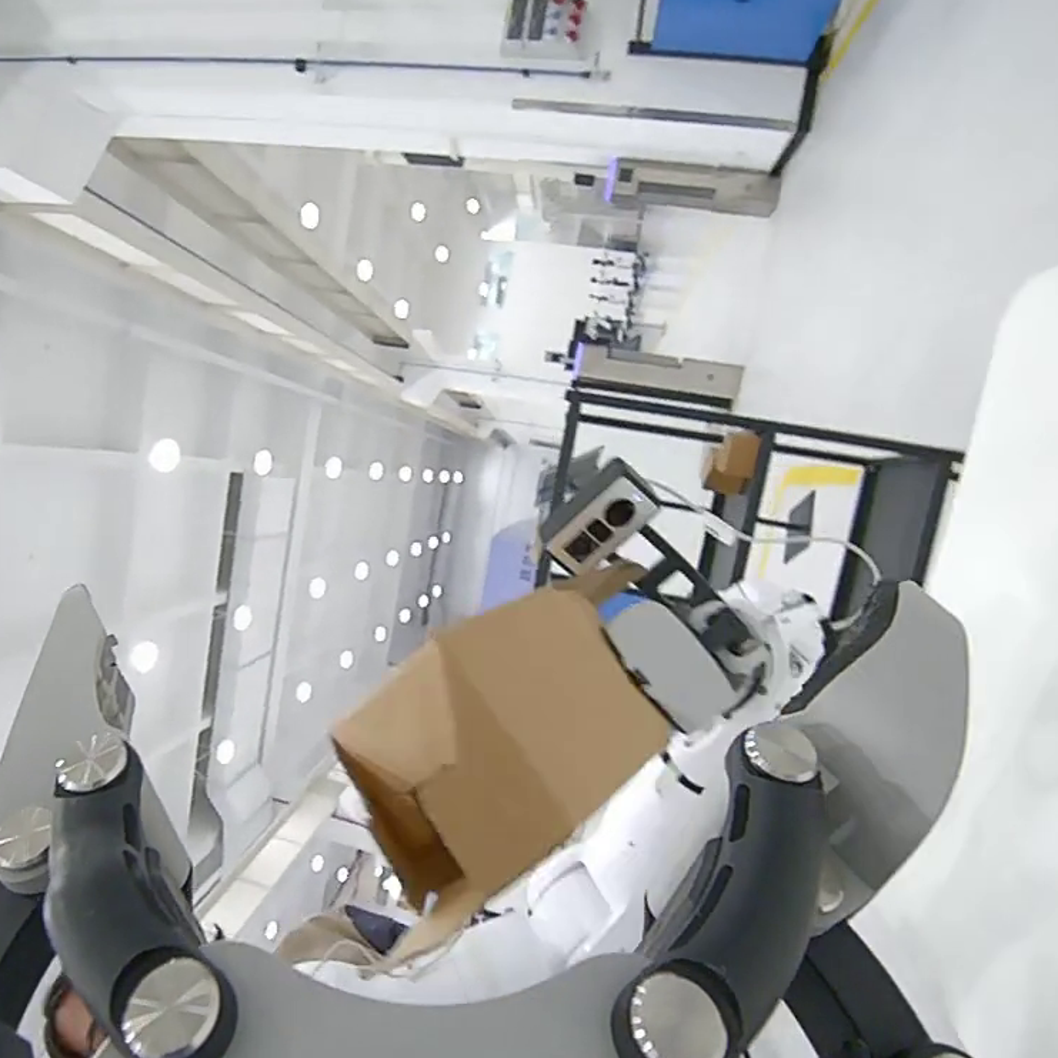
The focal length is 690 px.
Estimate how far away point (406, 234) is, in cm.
608.9
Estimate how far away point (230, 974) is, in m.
0.06
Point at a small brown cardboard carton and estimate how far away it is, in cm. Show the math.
Pixel: (506, 728)
Edge pixels: (420, 650), (573, 831)
Apparent size = √((573 - 420)² + (831 - 650)²) = 237 px
Actual size ≈ 8.8 cm
Depth = focal length × actual size / apparent size = 690 × 8.8 / 237 = 25.6 cm
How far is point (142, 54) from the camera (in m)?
3.04
